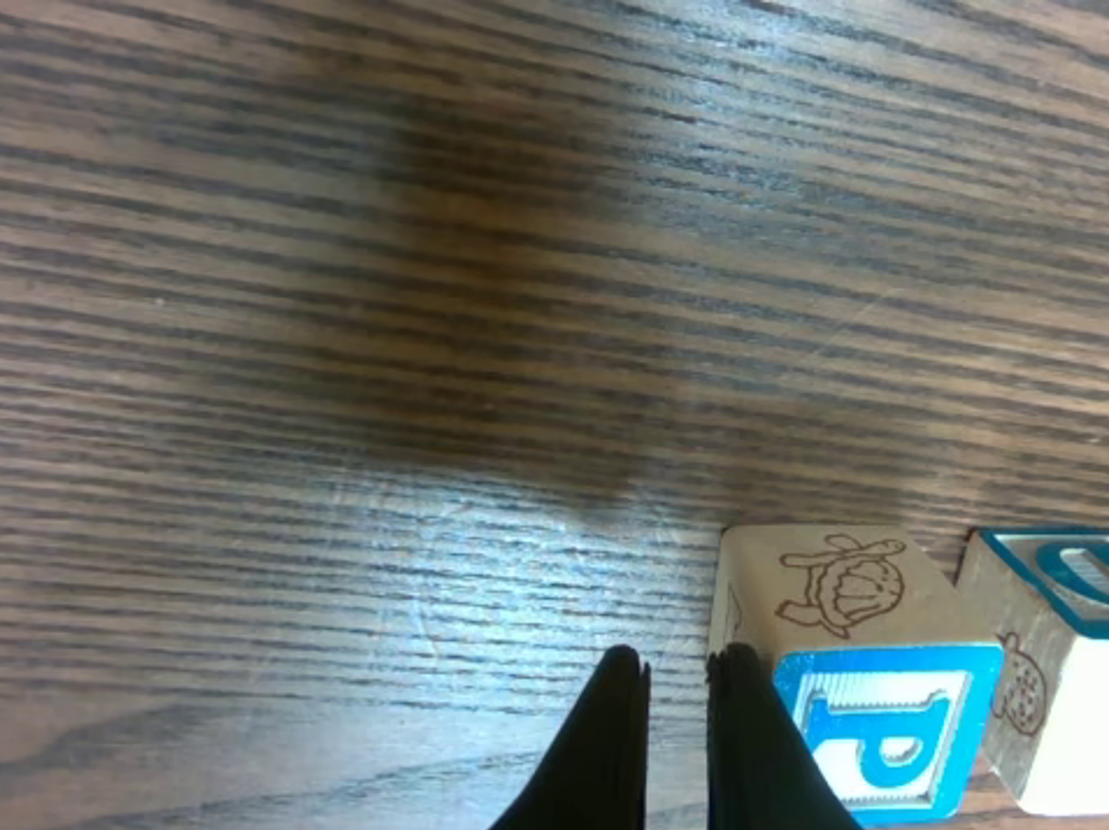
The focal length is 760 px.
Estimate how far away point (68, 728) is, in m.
0.113
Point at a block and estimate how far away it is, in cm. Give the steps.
Location: (838, 600)
Edge pixels: (755, 526), (968, 776)
Span in pixels = sqrt((968 - 755)^2 + (776 - 526)^2) = 328 px
Actual span: about 4.5 cm
Distance from the camera = focal length * actual span / span in pixels = 760 * 4.5 / 328 = 10.4 cm
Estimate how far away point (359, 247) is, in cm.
9.5
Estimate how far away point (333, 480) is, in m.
0.105
